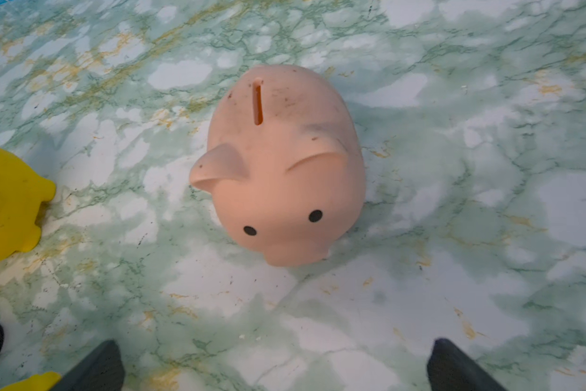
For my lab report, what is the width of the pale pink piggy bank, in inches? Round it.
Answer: 4 inches.
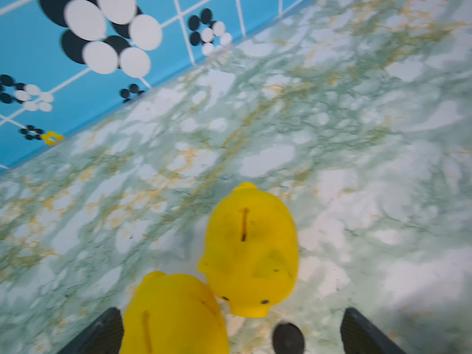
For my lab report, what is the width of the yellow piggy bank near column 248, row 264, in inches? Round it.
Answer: 4 inches.
